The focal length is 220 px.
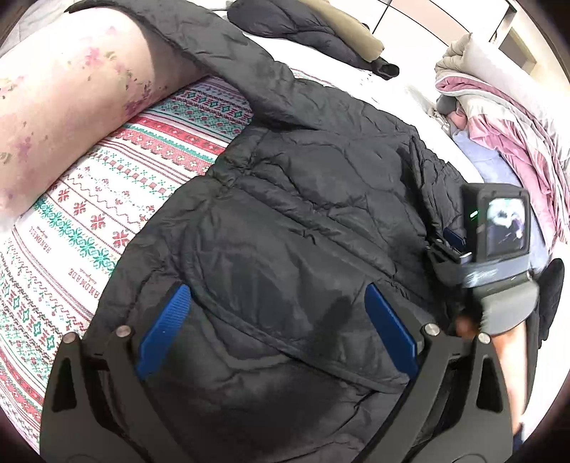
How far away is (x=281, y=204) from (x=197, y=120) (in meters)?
0.154

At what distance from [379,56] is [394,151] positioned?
0.534 m

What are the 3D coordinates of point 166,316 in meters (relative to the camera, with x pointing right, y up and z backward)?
(-0.048, -0.039, -0.081)

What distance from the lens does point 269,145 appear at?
0.655 feet

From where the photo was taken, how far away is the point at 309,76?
37.9cm

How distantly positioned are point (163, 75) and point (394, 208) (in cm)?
29.1

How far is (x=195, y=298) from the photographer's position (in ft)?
0.397

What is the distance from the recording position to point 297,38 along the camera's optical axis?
1.549 ft

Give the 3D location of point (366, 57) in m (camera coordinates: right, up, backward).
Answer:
(0.274, 0.524, -0.493)

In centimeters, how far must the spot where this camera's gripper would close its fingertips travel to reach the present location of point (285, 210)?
5.8

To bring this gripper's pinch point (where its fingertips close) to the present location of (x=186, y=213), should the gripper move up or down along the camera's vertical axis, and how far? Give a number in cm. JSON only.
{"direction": "up", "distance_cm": 4.4}

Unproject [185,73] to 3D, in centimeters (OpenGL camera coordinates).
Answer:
(-11.1, 18.5, -20.1)

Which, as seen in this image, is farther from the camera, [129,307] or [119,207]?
[119,207]

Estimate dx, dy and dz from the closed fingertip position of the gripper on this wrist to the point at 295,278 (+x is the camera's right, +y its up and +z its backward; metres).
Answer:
(0.011, 0.003, -0.002)

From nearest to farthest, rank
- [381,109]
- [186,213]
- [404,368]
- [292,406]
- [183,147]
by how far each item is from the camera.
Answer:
[404,368]
[292,406]
[186,213]
[183,147]
[381,109]

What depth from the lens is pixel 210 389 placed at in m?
0.096

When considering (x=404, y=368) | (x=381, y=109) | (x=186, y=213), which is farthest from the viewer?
(x=381, y=109)

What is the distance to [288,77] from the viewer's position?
264 millimetres

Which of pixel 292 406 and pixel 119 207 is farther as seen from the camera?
pixel 119 207

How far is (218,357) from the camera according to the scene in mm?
108

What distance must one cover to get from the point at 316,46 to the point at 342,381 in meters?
0.741

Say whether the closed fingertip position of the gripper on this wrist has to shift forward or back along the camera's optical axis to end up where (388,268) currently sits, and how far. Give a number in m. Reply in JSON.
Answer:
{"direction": "forward", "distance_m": 0.038}

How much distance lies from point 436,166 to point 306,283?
0.295 m

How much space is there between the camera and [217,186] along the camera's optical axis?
0.165 metres

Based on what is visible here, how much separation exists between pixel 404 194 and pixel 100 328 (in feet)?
1.041

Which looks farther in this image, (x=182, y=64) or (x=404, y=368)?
(x=182, y=64)

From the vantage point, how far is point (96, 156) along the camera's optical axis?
16.2 cm
